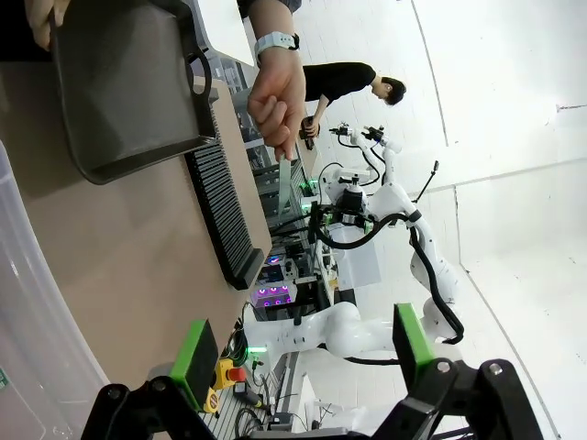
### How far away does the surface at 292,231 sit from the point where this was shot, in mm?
Its depth is about 2576 millimetres.

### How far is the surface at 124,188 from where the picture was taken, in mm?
About 461 millimetres from the camera.

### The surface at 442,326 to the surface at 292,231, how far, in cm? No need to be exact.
177 centimetres

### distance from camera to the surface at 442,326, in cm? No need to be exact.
Approximately 88 centimetres.

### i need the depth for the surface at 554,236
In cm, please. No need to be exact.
I'd say 417 centimetres.

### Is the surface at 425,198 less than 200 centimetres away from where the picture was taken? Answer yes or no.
no

